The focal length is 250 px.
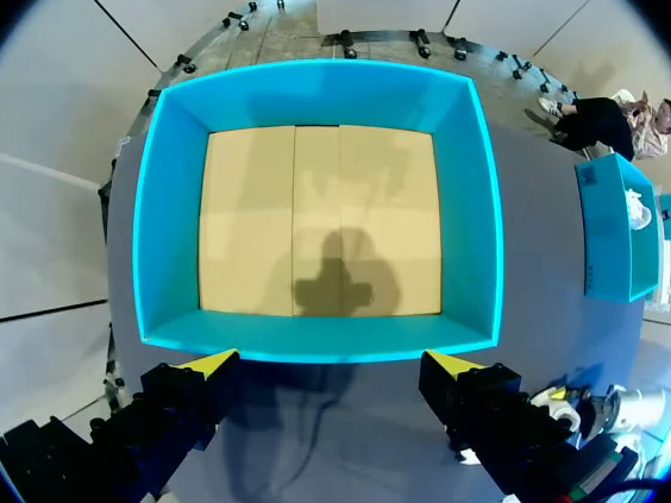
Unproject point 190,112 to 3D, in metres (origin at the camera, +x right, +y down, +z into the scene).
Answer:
(-0.200, -0.196, 0.269)

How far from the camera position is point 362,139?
34.4 cm

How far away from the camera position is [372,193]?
1.124 feet

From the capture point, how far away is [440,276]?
34.1cm

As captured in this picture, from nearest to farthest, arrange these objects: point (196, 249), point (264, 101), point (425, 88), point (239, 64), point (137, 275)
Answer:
point (137, 275), point (425, 88), point (264, 101), point (196, 249), point (239, 64)

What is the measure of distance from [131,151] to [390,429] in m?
0.698

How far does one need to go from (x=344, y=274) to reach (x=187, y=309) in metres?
0.225

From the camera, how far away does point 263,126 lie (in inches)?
13.35

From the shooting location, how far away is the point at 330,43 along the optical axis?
4.131 ft

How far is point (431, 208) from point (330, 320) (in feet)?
0.695

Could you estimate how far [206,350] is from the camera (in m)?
0.198

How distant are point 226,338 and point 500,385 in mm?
240

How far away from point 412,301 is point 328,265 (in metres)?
0.127

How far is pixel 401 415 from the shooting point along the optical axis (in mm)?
339

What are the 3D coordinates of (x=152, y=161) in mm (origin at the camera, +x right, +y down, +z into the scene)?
(-204, -104, 215)

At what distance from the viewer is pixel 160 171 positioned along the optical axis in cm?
23.2

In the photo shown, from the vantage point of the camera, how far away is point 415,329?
267 mm

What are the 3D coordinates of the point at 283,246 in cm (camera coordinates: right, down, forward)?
(-7.0, -0.7, 33.8)

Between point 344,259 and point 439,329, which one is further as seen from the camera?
point 344,259

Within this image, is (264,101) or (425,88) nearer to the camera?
(425,88)

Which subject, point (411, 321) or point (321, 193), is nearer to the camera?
point (411, 321)

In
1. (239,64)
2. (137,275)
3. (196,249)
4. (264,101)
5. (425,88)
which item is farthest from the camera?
(239,64)

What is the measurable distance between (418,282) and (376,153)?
0.635 feet
